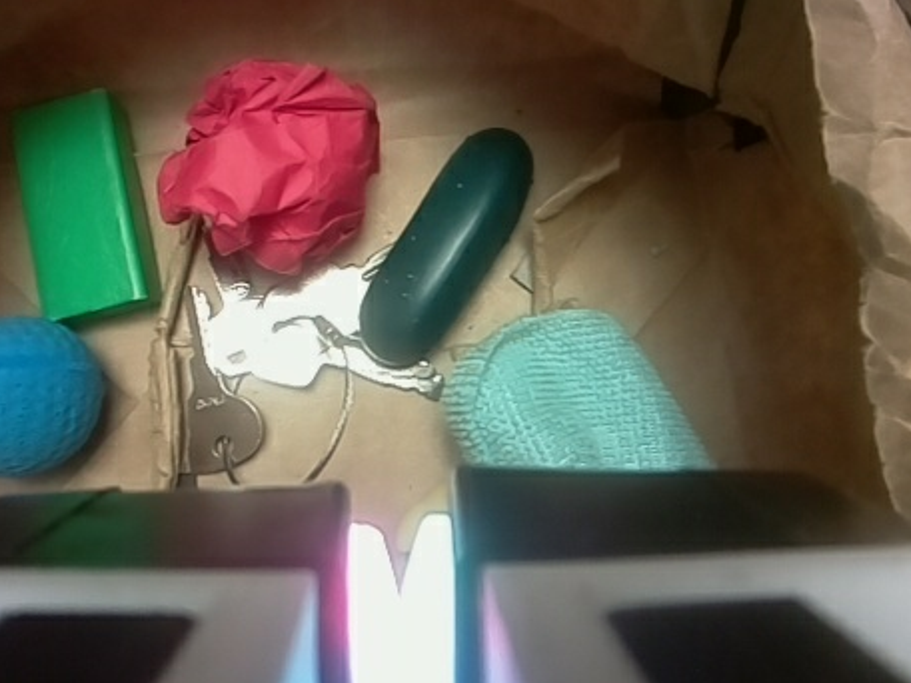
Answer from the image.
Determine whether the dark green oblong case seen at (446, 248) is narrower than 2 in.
Yes
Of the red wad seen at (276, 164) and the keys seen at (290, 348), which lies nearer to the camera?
The red wad
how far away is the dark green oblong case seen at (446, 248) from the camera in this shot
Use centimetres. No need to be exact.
17 cm
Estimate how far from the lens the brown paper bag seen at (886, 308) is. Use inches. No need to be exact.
3 in
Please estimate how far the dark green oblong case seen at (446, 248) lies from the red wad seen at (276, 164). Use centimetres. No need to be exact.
5 cm
